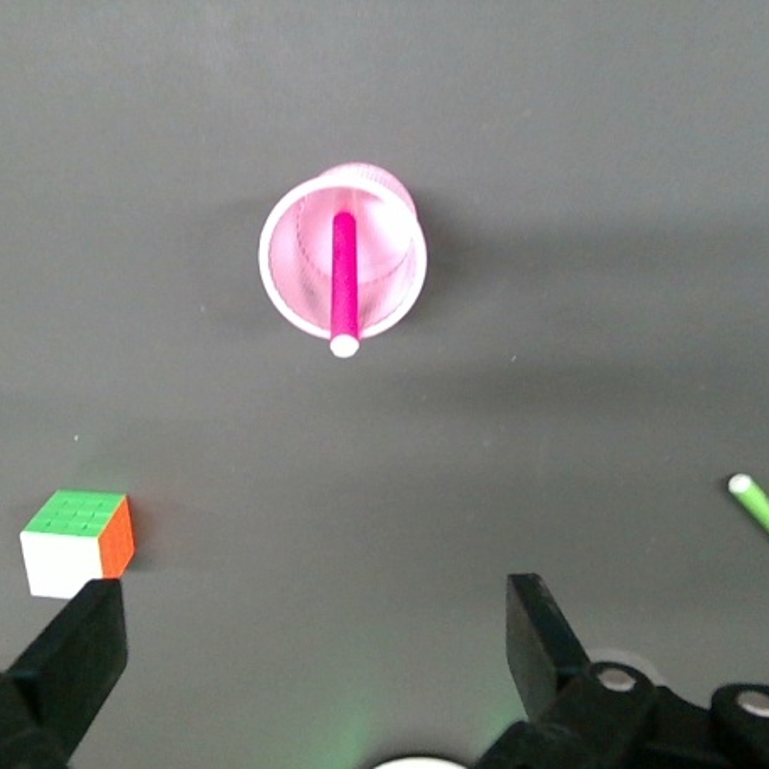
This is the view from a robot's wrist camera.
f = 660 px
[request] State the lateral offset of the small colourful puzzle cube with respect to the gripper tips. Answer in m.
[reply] Left: 0.200 metres.
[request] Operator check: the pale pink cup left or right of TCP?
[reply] Left.
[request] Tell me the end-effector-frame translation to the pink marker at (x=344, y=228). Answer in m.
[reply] Right: 0.001 metres, then up: 0.127 metres, then forward: 0.234 metres.
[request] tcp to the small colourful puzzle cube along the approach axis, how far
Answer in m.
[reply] About 0.315 metres.
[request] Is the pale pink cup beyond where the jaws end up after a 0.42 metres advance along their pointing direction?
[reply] No.
